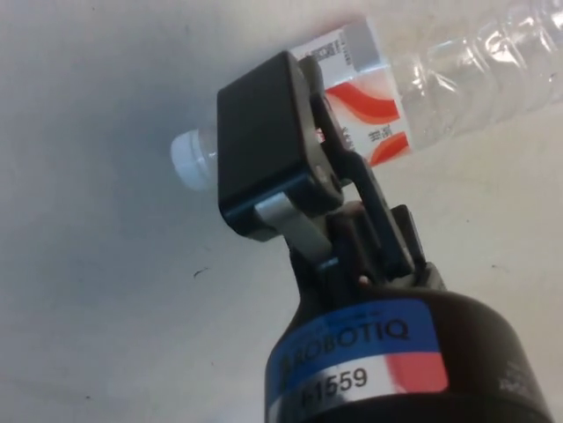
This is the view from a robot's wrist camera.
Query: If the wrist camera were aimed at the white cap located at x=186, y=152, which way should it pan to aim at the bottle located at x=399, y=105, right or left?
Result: right
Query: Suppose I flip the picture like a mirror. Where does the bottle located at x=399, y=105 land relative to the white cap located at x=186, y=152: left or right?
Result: left
